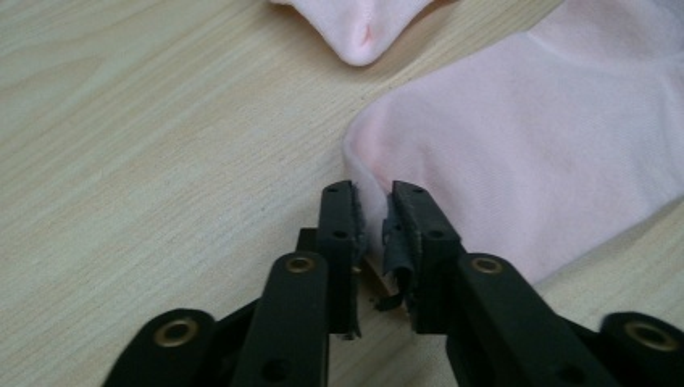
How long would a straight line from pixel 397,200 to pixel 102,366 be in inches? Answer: 4 inches
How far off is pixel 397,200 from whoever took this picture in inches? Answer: 4 inches
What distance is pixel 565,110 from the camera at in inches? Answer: 4 inches
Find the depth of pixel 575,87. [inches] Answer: 5 inches
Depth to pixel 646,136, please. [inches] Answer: 5 inches
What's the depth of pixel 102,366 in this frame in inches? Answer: 4 inches
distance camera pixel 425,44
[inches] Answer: 6 inches
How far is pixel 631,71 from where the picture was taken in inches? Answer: 5 inches
